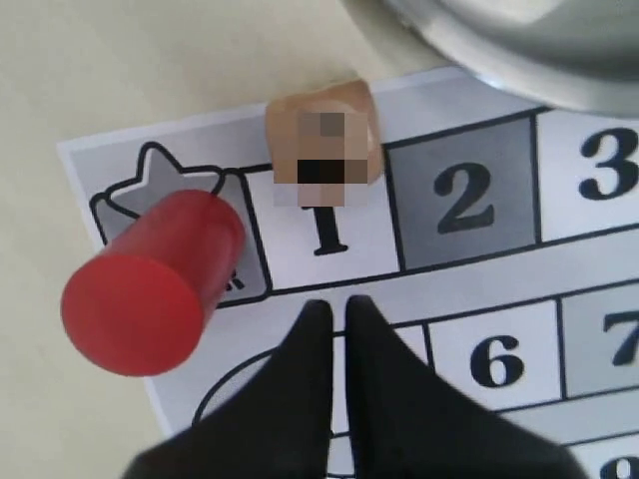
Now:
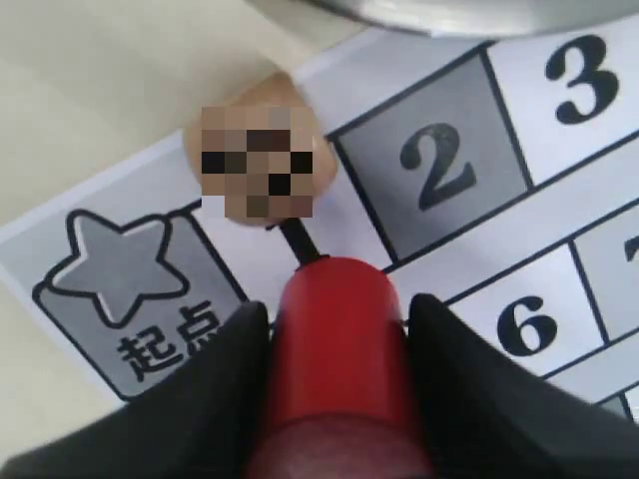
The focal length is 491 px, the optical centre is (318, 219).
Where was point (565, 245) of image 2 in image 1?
[553, 301]
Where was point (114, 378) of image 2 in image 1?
hidden
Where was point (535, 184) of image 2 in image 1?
[543, 240]
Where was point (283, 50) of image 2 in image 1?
[367, 62]
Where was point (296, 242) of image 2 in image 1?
[324, 227]
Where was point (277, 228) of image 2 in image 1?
[311, 209]
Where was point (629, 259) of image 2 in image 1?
[605, 330]
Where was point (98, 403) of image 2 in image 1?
hidden
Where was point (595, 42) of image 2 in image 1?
[631, 136]
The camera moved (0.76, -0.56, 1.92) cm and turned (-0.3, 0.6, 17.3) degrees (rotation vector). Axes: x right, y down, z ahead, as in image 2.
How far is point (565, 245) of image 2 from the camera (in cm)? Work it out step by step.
Match in image 1: (553, 301)
Lens distortion: small
With the camera's turn undone = (553, 301) rotated by (0.3, -0.6, -17.3) degrees = (560, 226)
Shift in y = 226 − 245 = -19 px
Pixels from centre = 226 − 219 = 7 px
Depth = (focal length × move down − pixels from centre × move ahead) / shift = (491 × (-0.56) − 7 × 1.92) / (-19) = (-274.96 − 13.44) / (-19) = -288.4 / (-19) = 15.2 cm
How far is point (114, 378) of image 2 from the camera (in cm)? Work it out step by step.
Match in image 1: hidden, so can't triangulate
Estimated depth ≈ 15.9 cm
